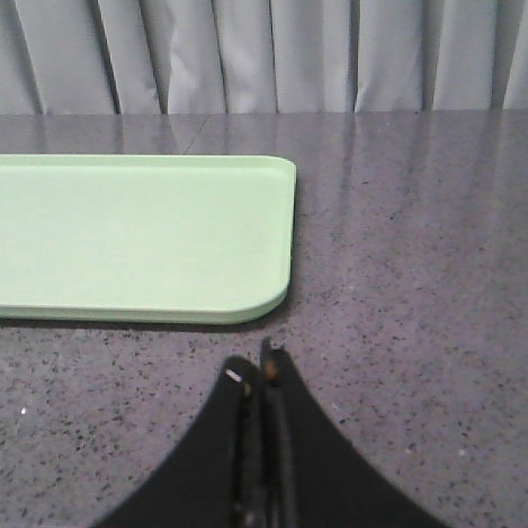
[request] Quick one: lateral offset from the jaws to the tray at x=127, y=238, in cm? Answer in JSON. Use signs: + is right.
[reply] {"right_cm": -8.9}
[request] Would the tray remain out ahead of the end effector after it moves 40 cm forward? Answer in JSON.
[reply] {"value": false}
